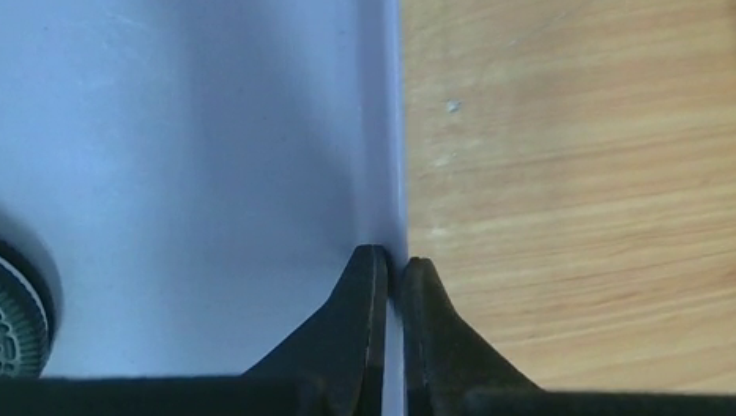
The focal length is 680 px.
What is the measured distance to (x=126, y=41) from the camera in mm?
129

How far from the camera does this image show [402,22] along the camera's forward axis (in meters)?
0.139

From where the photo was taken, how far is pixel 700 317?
0.641ft

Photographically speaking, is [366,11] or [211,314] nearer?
[366,11]

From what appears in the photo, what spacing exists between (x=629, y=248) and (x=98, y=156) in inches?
5.18

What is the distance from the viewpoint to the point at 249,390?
0.111 feet

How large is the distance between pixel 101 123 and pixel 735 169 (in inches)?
6.04

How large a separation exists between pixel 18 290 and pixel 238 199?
0.155 ft

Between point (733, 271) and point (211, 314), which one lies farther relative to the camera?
point (733, 271)

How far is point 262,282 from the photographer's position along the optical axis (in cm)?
15.5

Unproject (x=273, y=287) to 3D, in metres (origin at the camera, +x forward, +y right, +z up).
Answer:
(0.156, -0.021, -0.018)

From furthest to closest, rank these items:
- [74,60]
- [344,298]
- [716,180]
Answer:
[716,180]
[74,60]
[344,298]

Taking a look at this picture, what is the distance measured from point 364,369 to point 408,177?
0.079 m

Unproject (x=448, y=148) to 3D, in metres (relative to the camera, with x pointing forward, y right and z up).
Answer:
(0.155, 0.018, 0.014)

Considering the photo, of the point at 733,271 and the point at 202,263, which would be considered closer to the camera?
the point at 202,263

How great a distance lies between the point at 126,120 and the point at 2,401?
0.109m

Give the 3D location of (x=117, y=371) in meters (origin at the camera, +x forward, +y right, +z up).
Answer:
(0.162, -0.058, -0.038)

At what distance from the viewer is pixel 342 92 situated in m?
0.136

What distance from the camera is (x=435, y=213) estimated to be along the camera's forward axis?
0.162 m

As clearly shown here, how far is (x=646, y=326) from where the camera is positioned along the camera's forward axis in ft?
0.633

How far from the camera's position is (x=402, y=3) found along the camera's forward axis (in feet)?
0.451

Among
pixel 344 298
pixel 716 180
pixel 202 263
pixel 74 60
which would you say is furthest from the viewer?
pixel 716 180

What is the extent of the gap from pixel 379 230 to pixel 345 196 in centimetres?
1.1
